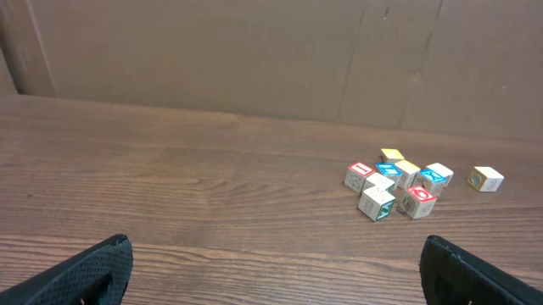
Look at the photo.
Question: Judging by the photo, is the pale cube at [417, 202] left of the gripper fingertips or right of them?
Answer: right

Question: To keep away from the pale whitish block at [376, 203], should the gripper head left or head right?
Answer: left

